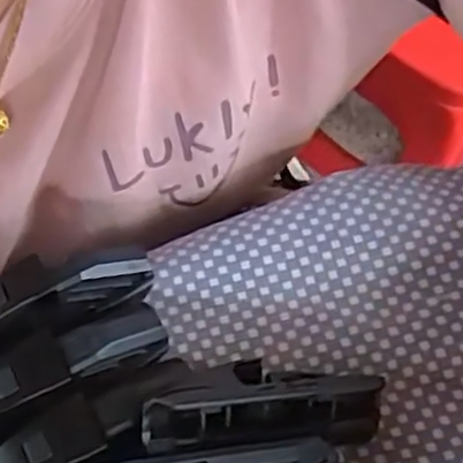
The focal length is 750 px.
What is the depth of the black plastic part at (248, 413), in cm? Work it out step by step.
Endpoints: (141, 411), (379, 399)
Actual size ≈ 6.9 cm
Size in pixels = √((379 - 141)² + (411 - 399)²) = 238 px
Distance = focal length × actual size / size in pixels = 750 × 6.9 / 238 = 21.7 cm
